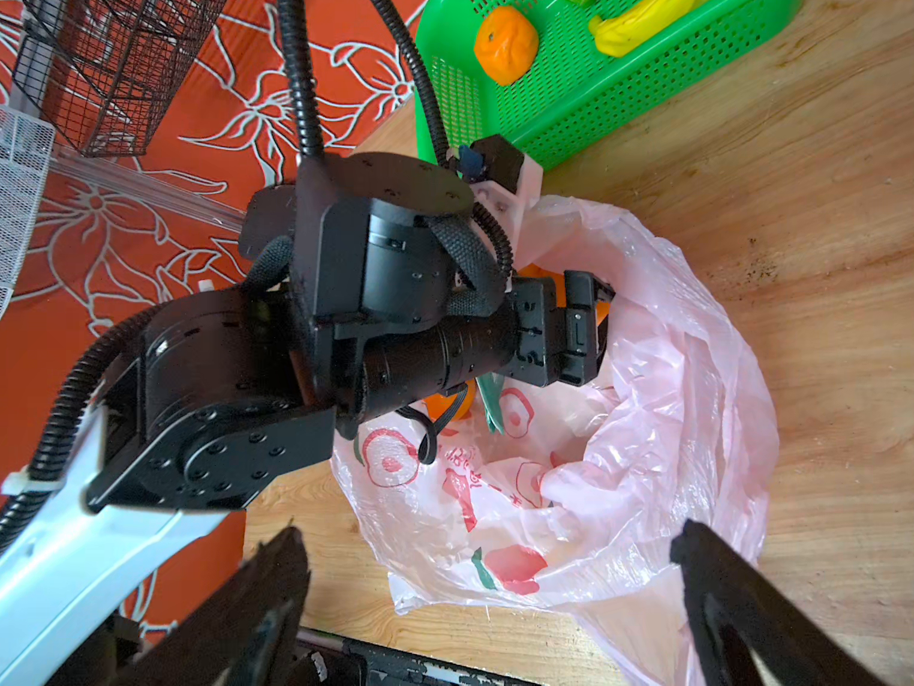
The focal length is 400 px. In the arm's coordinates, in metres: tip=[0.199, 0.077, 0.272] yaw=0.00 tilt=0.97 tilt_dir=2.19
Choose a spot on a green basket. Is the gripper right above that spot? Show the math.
Green basket: pixel (581, 92)
Going straight down, the gripper lands at: (701, 475)
Offset right in the picture ≈ -0.043 m
Offset up in the picture ≈ 0.259 m
Picture right, in the arm's axes = (cos(yaw), sin(yaw)) = (cos(0.00), sin(0.00)) = (1.000, 0.000)
Picture up, in the arm's axes = (-sin(yaw), cos(yaw)) = (0.000, 1.000)
Move = offset right × picture right + offset up × picture up = -0.043 × (1.000, 0.000) + 0.259 × (0.000, 1.000) = (-0.043, 0.259) m
New position = tip + move = (0.199, 0.077) + (-0.043, 0.259) = (0.156, 0.336) m
Length of the move = √((-0.043)² + 0.259²) = 0.263 m
Lined up (within 0.02 m)? 0.263 ≥ 0.02, so no
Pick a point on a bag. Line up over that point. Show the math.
Bag: pixel (541, 517)
Going straight down, the gripper lands at: (701, 475)
Offset right in the picture ≈ -0.115 m
Offset up in the picture ≈ -0.033 m
Picture right, in the arm's axes = (cos(yaw), sin(yaw)) = (cos(0.00), sin(0.00)) = (1.000, 0.000)
Picture up, in the arm's axes = (-sin(yaw), cos(yaw)) = (0.000, 1.000)
Move = offset right × picture right + offset up × picture up = -0.115 × (1.000, 0.000) + (-0.033) × (0.000, 1.000) = (-0.115, -0.033) m
New position = tip + move = (0.199, 0.077) + (-0.115, -0.033) = (0.084, 0.044) m
Length of the move = √((-0.115)² + (-0.033)²) = 0.120 m
Lined up already (within 0.02 m)? 0.120 ≥ 0.02, so no
